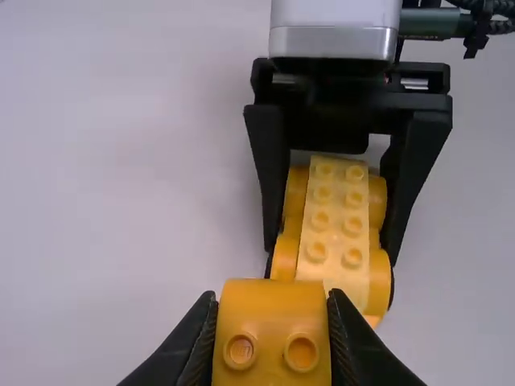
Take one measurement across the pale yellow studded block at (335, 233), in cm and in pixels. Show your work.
True size ≈ 3.1 cm
Edge pixels: (302, 229), (368, 237)
Size in the image = sqrt((368 - 302)^2 + (237 - 229)^2) = 66 px
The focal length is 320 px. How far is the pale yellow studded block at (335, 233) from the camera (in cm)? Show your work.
Depth = focal length * true size / size in the image = 320 * 3.1 / 66 = 15.0 cm
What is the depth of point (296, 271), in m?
0.143
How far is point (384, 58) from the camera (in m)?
0.103
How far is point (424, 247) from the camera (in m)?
0.190
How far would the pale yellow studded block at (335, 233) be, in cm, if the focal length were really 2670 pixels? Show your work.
Depth = focal length * true size / size in the image = 2670 * 3.1 / 66 = 125.4 cm
